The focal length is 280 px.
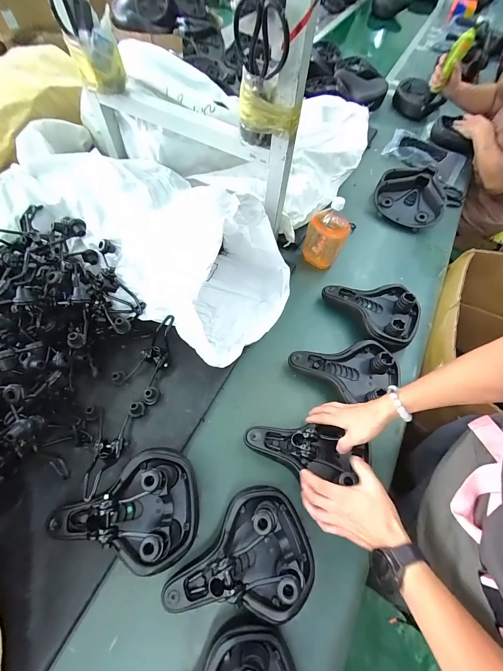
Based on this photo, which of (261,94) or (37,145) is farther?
(37,145)

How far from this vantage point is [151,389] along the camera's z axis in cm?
61.8

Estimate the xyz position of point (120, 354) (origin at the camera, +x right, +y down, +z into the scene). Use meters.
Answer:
(-0.318, 0.045, 0.687)

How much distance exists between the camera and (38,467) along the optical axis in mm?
544

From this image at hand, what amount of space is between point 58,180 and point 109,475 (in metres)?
0.673

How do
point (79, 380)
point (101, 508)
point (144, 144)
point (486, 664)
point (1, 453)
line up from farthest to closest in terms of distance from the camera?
point (144, 144) → point (79, 380) → point (1, 453) → point (101, 508) → point (486, 664)

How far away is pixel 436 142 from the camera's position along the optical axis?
4.187ft

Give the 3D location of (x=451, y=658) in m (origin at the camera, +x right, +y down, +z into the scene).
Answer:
(0.200, 0.323, 0.282)

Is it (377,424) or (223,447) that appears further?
(223,447)

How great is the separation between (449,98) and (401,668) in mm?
2330

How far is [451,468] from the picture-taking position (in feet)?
1.458

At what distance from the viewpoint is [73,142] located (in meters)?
0.829

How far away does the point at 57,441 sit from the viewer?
1.843ft

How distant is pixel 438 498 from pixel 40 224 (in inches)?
39.27

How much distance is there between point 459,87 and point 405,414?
5.237ft

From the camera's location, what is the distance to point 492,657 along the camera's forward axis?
269mm

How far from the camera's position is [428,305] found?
83.2 centimetres

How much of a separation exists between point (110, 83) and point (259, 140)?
37.8 centimetres

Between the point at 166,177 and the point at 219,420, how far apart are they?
625 mm

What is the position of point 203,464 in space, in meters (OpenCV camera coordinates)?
(-0.101, 0.272, 0.596)

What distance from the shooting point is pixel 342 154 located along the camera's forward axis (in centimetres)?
89.6

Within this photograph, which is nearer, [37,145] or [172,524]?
[172,524]

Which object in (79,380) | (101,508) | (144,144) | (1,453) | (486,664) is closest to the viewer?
(486,664)
